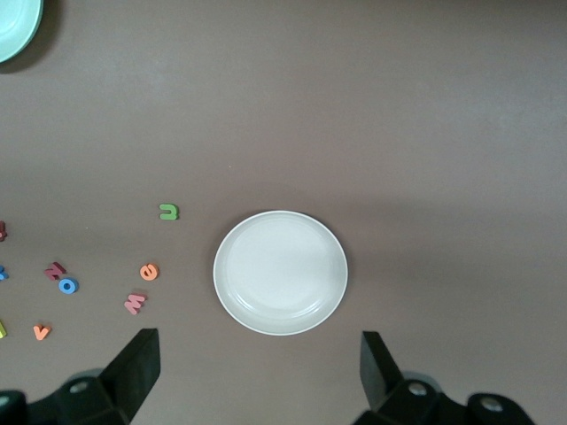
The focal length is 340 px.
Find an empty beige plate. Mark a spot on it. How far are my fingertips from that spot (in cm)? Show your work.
Where the fingertips would meet: at (263, 338), depth: about 16.4 cm
Empty beige plate: at (280, 273), depth: about 52.5 cm
Ahead = object depth - fingertip depth = 52.5 - 16.4 = 36.1 cm
Right of the fingertips: about 0.2 cm
Down from the fingertips: about 3.1 cm
Total distance = sqrt(ahead^2 + right^2 + down^2) = sqrt(36.1^2 + 0.2^2 + 3.1^2) = 36.2 cm
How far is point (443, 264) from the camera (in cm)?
52.7
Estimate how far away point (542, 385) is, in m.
0.575
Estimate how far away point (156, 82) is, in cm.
46.8
